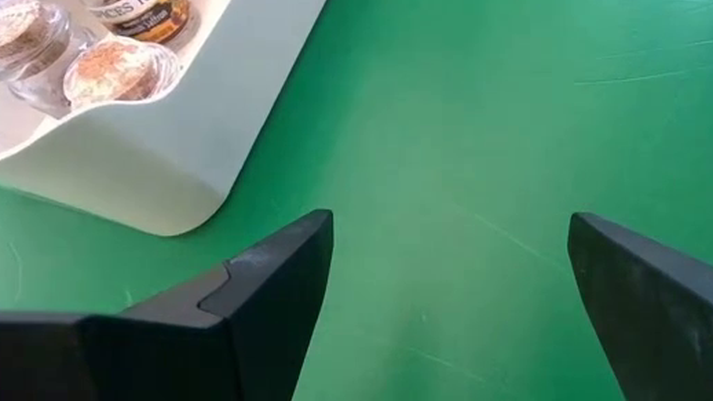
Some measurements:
1. How far does the hand have to reach forward to get level with the jar at pixel 26,42? Answer in centimetres. Format: JSON
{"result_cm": 7.6}
2. what sideways move puts the gripper in line with the jar at pixel 26,42? Answer in centimetres. Format: JSON Positive means right.
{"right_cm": -15.4}
